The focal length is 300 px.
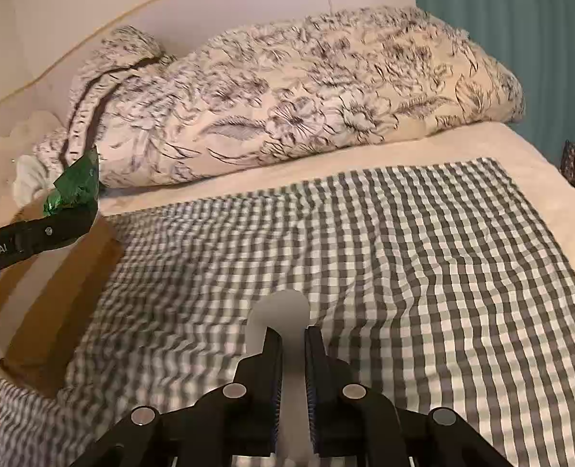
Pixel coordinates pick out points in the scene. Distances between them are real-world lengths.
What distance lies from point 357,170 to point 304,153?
126 millimetres

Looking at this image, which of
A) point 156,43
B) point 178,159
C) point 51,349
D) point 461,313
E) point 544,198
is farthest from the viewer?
point 156,43

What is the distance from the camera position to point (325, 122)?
48.8cm

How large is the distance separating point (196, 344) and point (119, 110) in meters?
0.54

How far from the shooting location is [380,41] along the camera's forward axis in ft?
1.70

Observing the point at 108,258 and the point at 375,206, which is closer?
the point at 375,206

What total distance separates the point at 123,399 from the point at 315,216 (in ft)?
1.04

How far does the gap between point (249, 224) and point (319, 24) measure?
587mm

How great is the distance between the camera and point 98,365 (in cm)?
26.8

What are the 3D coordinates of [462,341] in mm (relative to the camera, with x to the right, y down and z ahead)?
(149, 89, 208)

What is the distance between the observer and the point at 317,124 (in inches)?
19.25

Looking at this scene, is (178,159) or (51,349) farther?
(178,159)

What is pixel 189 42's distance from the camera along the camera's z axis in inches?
40.89

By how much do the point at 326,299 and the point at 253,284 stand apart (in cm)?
8.6

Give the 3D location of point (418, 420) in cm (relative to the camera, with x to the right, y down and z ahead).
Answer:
(3.3, 4.6, 5.7)

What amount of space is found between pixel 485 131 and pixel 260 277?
1.735 feet

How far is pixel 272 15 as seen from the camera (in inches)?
37.37

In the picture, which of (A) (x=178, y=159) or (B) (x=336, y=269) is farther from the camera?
(A) (x=178, y=159)

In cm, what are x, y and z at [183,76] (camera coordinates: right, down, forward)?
(-22.5, -34.5, 55.4)

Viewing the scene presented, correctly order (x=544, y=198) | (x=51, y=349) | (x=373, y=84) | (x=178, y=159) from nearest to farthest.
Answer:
(x=51, y=349) < (x=544, y=198) < (x=373, y=84) < (x=178, y=159)

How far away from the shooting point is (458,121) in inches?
19.22

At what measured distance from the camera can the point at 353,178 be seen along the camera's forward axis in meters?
0.40

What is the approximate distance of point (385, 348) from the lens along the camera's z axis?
0.743 feet
